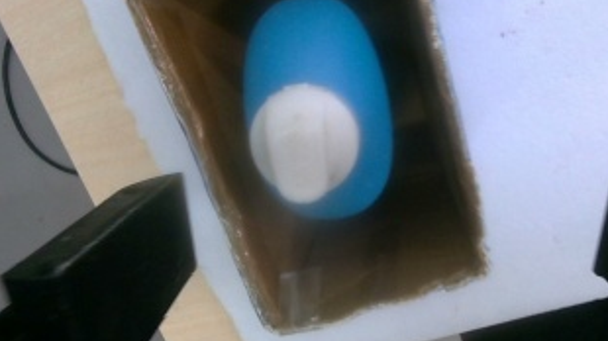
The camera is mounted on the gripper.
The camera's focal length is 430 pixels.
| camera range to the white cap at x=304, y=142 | 0.118 metres |
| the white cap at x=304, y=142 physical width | 0.032 metres |
